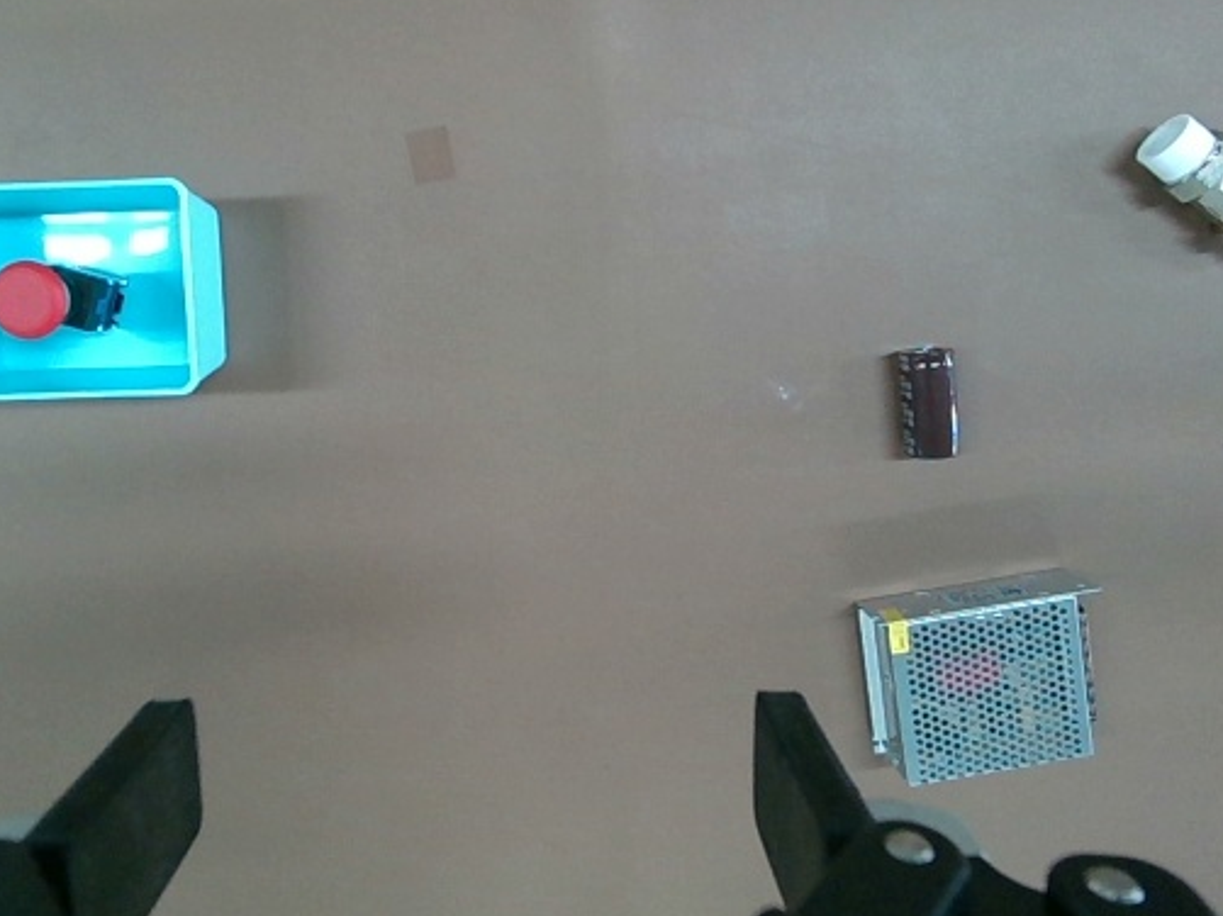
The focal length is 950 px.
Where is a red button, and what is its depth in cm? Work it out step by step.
Pixel: (28, 300)
Edge pixels: (29, 261), (29, 337)
Apparent size = 337 - 261 = 76 px
Actual size ≈ 3.7 cm
Depth = focal length * actual size / apparent size = 950 * 3.7 / 76 = 46.2 cm
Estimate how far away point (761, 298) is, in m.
0.55
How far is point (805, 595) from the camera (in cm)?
56.8
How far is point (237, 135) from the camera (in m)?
0.54
